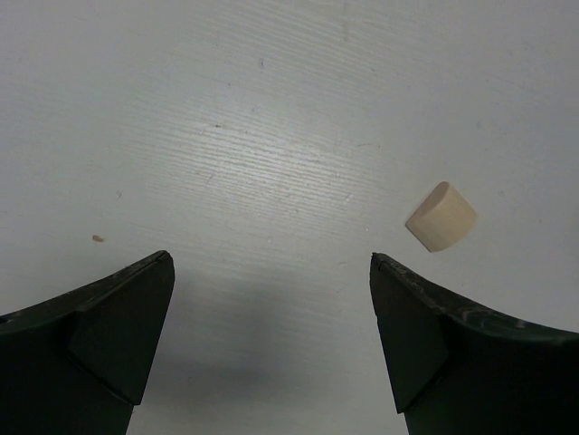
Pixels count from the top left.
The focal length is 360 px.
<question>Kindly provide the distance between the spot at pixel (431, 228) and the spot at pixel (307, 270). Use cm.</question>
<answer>~8.9 cm</answer>
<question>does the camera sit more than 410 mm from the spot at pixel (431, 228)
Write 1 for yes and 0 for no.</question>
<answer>0</answer>
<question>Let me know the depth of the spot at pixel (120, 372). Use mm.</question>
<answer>~103 mm</answer>
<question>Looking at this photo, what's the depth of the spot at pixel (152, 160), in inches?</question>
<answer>~8.7 in</answer>
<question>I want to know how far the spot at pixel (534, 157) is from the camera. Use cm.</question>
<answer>~27.1 cm</answer>
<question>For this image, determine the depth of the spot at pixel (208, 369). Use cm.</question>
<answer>~22.5 cm</answer>
